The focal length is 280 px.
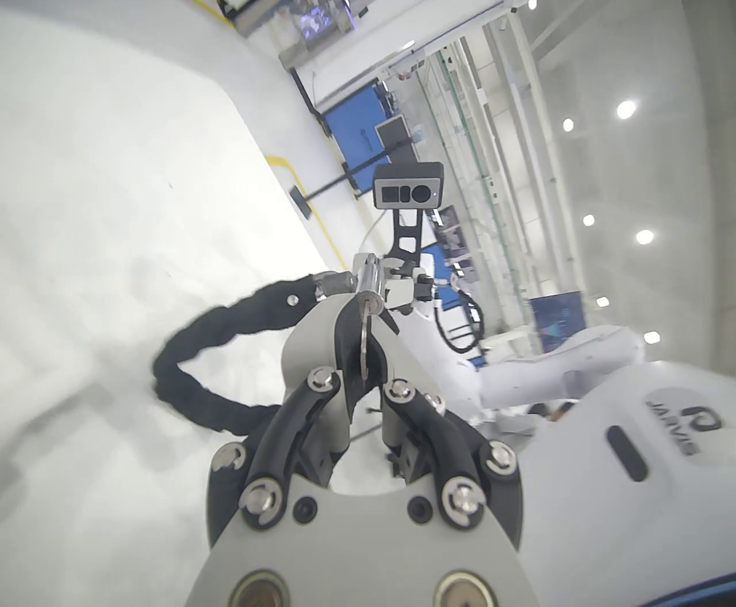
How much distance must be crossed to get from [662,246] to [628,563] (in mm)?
4750

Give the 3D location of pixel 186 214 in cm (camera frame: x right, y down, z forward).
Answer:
(-24.0, -13.7, 36.4)

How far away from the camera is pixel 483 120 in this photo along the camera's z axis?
4.180 meters

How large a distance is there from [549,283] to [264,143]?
5.134 m

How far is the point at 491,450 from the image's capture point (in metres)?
0.072

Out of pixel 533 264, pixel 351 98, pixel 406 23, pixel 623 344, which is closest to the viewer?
pixel 623 344

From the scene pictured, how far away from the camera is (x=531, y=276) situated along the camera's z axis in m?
5.043

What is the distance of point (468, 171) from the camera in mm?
4598

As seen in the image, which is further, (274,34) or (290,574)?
(274,34)

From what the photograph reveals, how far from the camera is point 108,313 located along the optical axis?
0.775 feet

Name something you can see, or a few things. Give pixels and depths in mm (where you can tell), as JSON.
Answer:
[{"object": "keyhole", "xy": [371, 302]}, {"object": "key", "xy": [363, 350], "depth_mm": 123}, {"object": "lock", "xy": [368, 277]}]

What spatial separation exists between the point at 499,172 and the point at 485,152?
16.41 inches

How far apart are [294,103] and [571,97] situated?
372.9 cm

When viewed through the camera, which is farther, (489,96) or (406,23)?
(489,96)

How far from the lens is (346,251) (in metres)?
3.505

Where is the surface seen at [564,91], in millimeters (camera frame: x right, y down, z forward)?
(2790, -3090, 3520)

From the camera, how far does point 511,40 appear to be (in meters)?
3.451

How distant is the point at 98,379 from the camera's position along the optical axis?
213 millimetres
